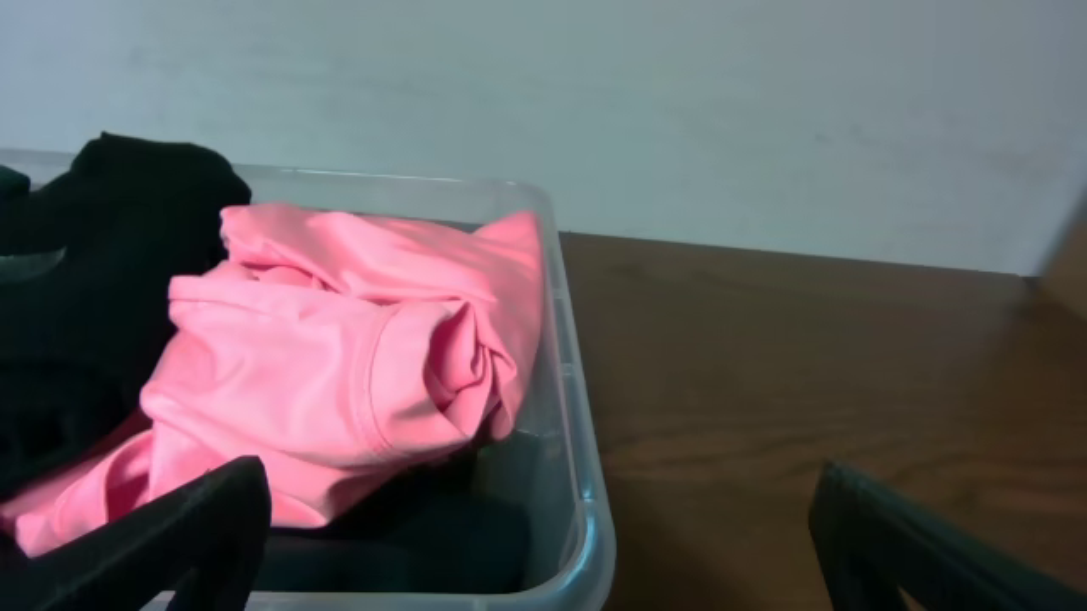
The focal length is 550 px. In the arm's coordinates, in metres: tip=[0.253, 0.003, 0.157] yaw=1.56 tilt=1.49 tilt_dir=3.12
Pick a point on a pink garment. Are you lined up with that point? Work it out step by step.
Pink garment: pixel (340, 374)
Going straight down, the gripper lands: below the image
Offset right in the image ≈ -0.058 m
Offset up in the image ≈ 0.064 m
Image right, in the arm's axes = (cos(yaw), sin(yaw)) = (cos(1.56), sin(1.56)) = (0.011, 1.000)
Image up, in the arm's axes = (-sin(yaw), cos(yaw)) = (-1.000, 0.011)
Move = offset right × image right + offset up × image up = -0.058 × (0.011, 1.000) + 0.064 × (-1.000, 0.011) = (-0.065, -0.057) m
Goal = tip + move = (0.253, 0.003) + (-0.065, -0.057) = (0.188, -0.054) m
Length of the move = √((-0.065)² + (-0.057)²) = 0.086 m
Lined up (within 0.02 m)? 0.086 ≥ 0.02, so no
